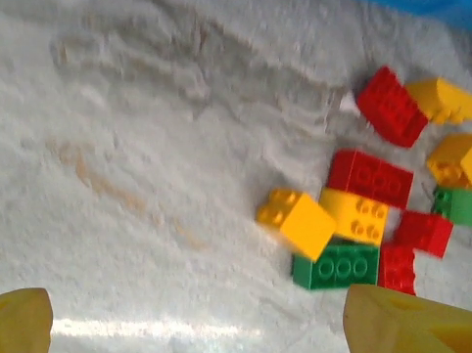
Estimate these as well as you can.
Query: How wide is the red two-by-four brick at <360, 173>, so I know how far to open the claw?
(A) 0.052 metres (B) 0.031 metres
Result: (B)
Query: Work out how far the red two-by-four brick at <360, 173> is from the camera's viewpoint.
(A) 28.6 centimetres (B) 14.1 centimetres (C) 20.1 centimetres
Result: (A)
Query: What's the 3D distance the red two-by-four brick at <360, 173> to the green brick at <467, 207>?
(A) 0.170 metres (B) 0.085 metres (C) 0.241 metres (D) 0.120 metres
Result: (D)
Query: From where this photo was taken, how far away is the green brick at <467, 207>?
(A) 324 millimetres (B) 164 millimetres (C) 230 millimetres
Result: (A)
